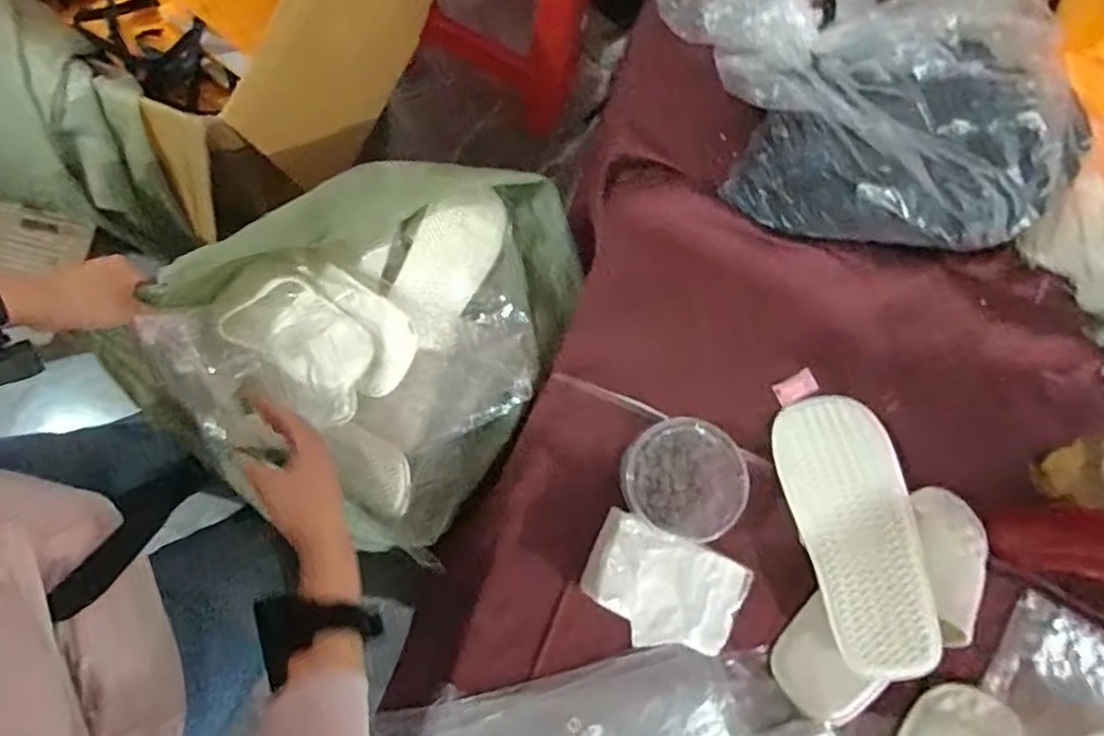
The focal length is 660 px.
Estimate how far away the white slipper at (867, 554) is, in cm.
67.2
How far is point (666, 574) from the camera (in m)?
0.604
